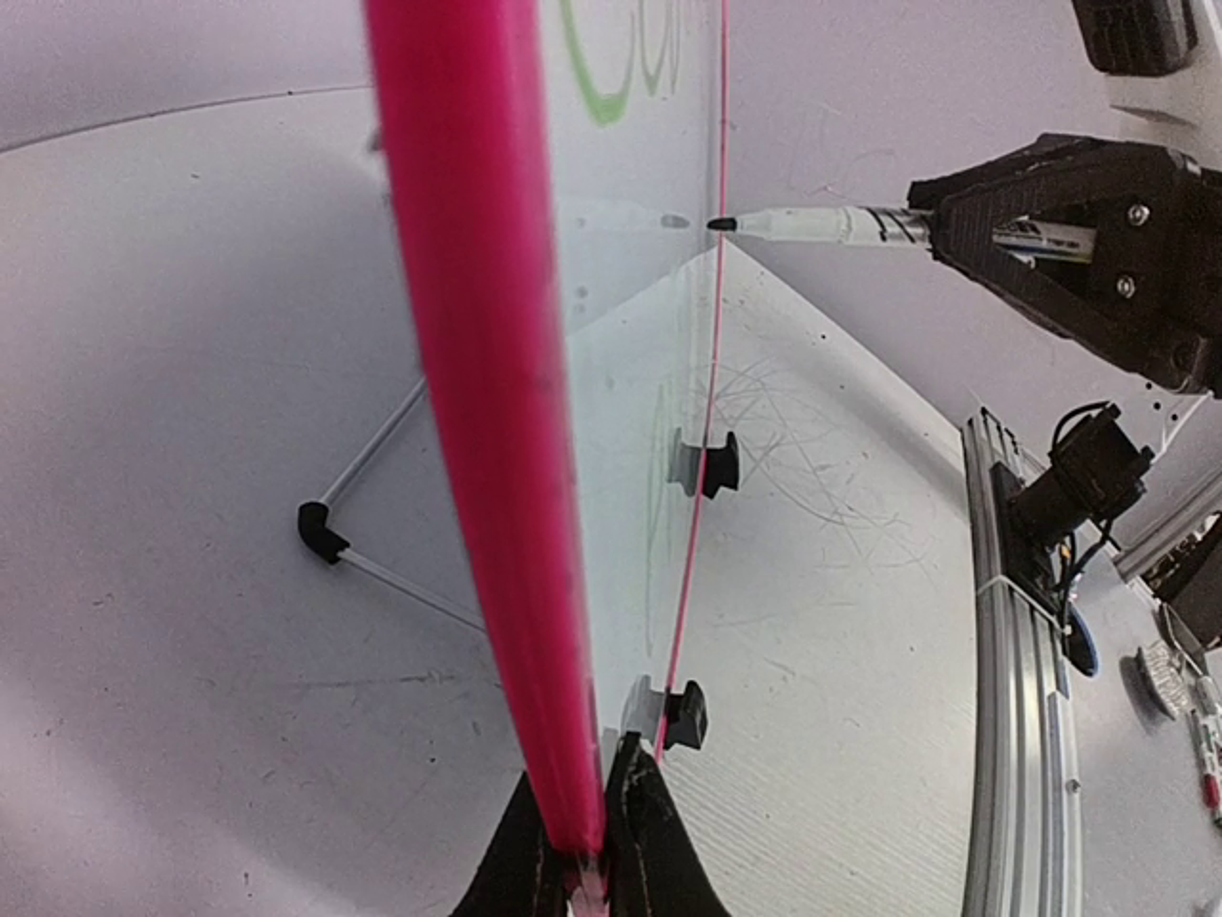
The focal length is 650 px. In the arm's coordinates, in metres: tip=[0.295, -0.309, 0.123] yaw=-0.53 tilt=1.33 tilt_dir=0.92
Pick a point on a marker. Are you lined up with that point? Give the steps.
Marker: at (888, 228)
Where the gripper would land if lowered straight down: (426, 881)
Error right in the picture ≈ 0.048 m
Error up in the picture ≈ 0.113 m
Picture right, in the arm's axes = (cos(yaw), sin(yaw)) = (cos(-0.53), sin(-0.53)) = (0.863, -0.506)
Picture up, in the arm's axes = (-sin(yaw), cos(yaw)) = (0.506, 0.863)
Move = error right × picture right + error up × picture up = 0.048 × (0.863, -0.506) + 0.113 × (0.506, 0.863) = (0.099, 0.073) m
New position = tip + move = (0.295, -0.309) + (0.099, 0.073) = (0.394, -0.236) m
Distance to move = √(0.099² + 0.073²) = 0.123 m
Lined up (within 0.02 m)? 0.123 ≥ 0.02, so no
